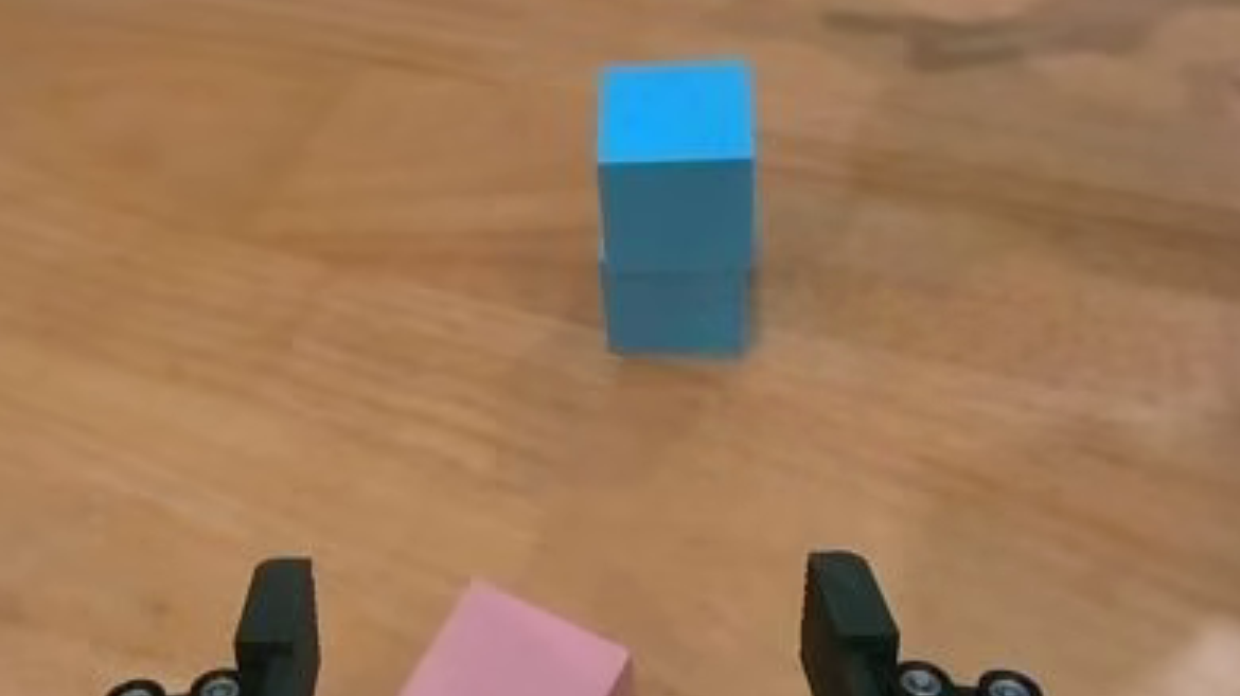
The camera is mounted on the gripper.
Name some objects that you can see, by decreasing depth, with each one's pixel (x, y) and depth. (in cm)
1. blue cube: [694, 313]; 26.6 cm
2. blue cube: [675, 141]; 23.7 cm

